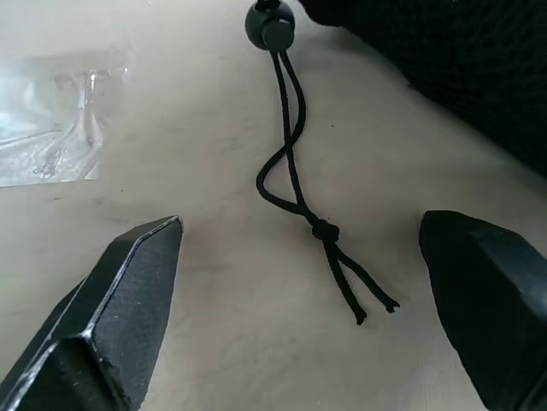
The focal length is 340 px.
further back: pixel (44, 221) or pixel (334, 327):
pixel (44, 221)
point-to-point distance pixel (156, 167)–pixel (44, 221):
4.2 centimetres
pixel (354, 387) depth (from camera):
8.6 centimetres
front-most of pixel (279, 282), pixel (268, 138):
pixel (279, 282)
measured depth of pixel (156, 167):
12.1 centimetres
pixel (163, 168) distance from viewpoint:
12.0 centimetres
